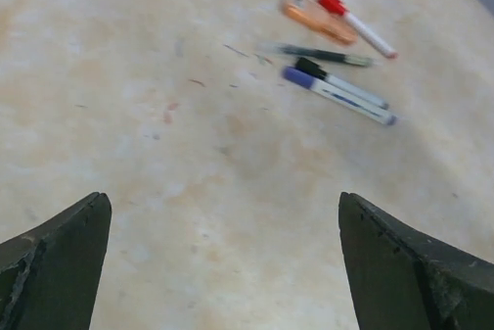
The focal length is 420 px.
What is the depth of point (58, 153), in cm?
30.8
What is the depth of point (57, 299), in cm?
10.2
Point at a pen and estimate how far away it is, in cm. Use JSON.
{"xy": [307, 81], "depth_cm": 40.2}
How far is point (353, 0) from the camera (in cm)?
47.9
